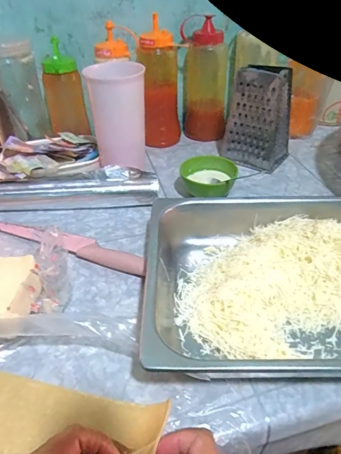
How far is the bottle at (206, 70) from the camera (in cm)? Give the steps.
Endpoints: (203, 16), (207, 142)
Actual size ≈ 25.0 cm
Size in pixels = sqrt((207 - 203)^2 + (142 - 16)^2) = 126 px
Focal length ≈ 360 px
Distance from the camera = focal length * actual size / size in pixels = 360 * 25.0 / 126 = 71.4 cm
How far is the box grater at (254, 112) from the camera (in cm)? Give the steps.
Endpoints: (263, 65), (257, 171)
Actual size ≈ 19.0 cm
Size in pixels = sqrt((263 - 257)^2 + (171 - 65)^2) = 106 px
Distance from the camera = focal length * actual size / size in pixels = 360 * 19.0 / 106 = 64.5 cm
